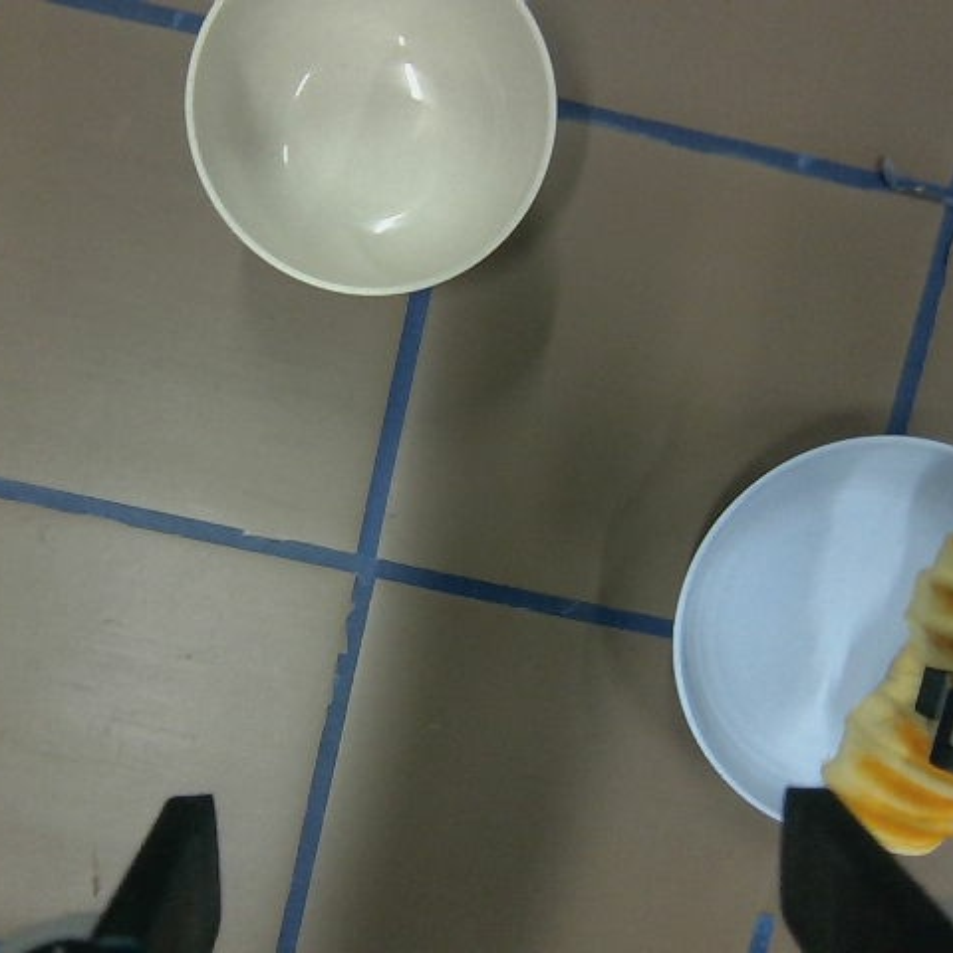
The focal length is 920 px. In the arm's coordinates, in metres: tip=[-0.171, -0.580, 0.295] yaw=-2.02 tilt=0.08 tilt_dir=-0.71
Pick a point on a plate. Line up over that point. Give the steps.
Plate: pixel (775, 634)
Where the gripper would land: (441, 572)
Offset right in the picture ≈ 0.167 m
Offset up in the picture ≈ -0.035 m
Picture right, in the arm's axes = (cos(yaw), sin(yaw)) = (cos(-2.02), sin(-2.02)) = (-0.434, -0.901)
Picture up, in the arm's axes = (-sin(yaw), cos(yaw)) = (0.901, -0.434)
Move = offset right × picture right + offset up × picture up = 0.167 × (-0.434, -0.901) + (-0.035) × (0.901, -0.434) = (-0.104, -0.135) m
Target = tip + move = (-0.171, -0.580) + (-0.104, -0.135) = (-0.275, -0.715) m
Length of the move = √((-0.104)² + (-0.135)²) = 0.170 m
Lined up to begin with (within 0.02 m)? 0.170 ≥ 0.02, so no
